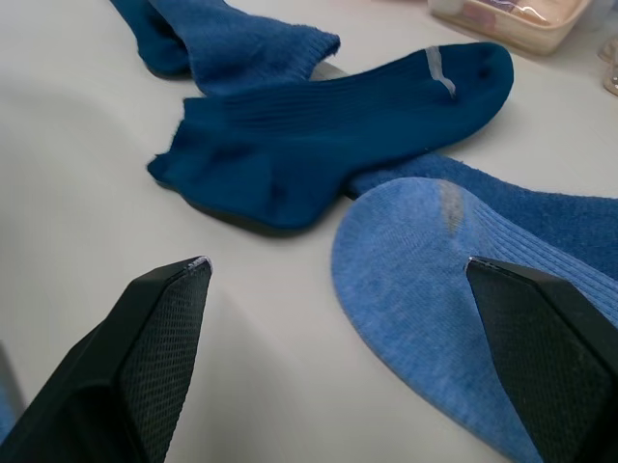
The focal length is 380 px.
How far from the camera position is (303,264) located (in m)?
0.14

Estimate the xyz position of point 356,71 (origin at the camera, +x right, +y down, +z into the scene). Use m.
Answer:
(0.032, -0.106, 0.248)

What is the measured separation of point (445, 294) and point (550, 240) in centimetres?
5.8

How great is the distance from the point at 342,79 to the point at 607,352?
0.629 feet

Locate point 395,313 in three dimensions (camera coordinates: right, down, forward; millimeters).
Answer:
(28, 26, 120)

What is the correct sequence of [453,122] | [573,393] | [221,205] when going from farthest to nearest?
[453,122] > [221,205] > [573,393]

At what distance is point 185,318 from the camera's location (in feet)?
0.28

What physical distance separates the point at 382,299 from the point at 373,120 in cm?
11.1

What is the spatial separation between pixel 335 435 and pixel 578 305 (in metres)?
0.07

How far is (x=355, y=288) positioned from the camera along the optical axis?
12.5cm

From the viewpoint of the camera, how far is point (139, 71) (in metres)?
0.22

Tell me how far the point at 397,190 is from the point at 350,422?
82 millimetres

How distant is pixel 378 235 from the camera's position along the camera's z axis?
0.14 metres

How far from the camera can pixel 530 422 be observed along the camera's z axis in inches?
2.85

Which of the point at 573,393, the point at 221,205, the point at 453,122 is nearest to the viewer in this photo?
the point at 573,393

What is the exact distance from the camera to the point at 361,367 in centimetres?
11.4

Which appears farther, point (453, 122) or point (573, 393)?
point (453, 122)

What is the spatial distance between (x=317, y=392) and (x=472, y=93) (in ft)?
0.62

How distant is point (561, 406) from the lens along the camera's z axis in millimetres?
64

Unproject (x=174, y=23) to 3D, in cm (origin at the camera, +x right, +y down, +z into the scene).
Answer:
(-7.5, -11.6, 20.8)

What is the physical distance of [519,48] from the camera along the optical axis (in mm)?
295
